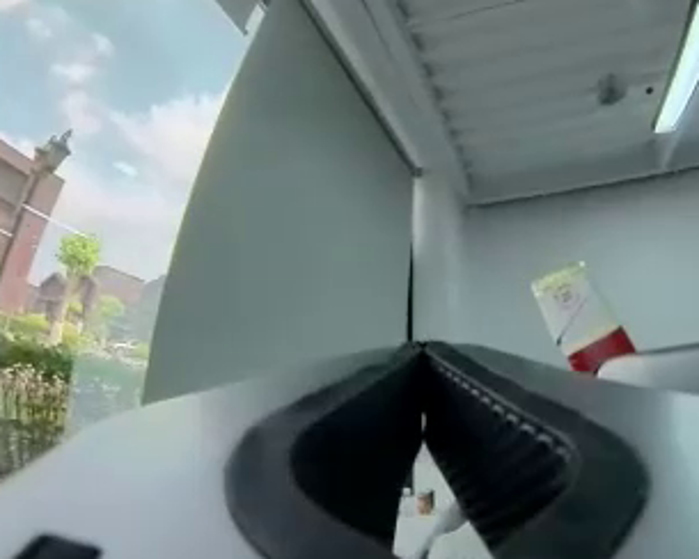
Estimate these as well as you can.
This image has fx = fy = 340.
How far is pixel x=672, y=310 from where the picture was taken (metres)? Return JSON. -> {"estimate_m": 2.158}
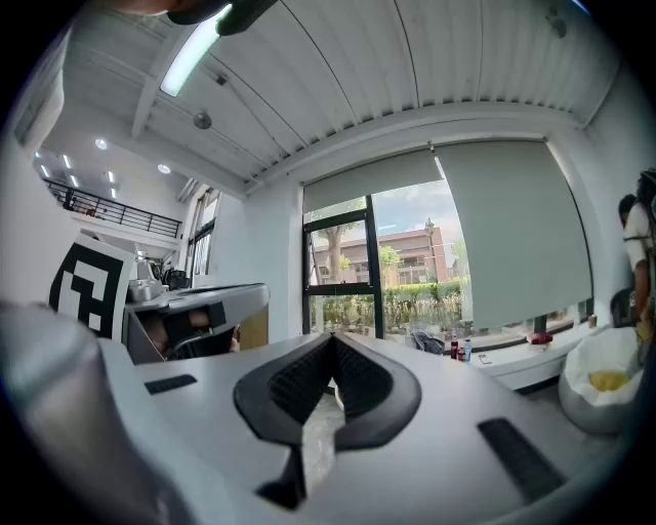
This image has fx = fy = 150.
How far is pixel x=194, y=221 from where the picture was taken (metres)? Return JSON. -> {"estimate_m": 4.830}
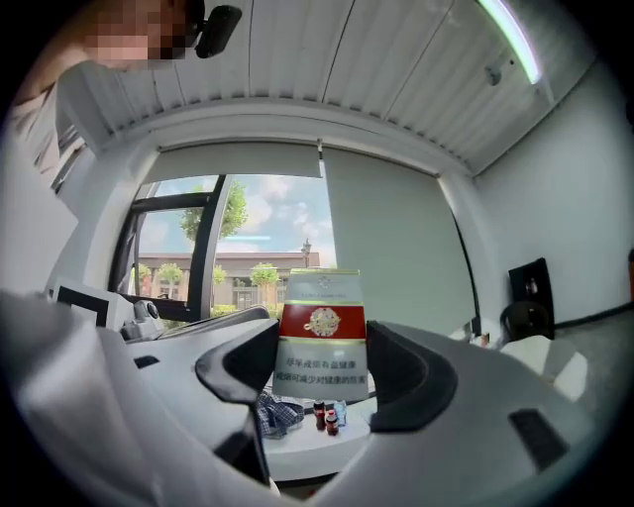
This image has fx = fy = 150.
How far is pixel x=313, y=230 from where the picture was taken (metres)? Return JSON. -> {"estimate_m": 1.003}
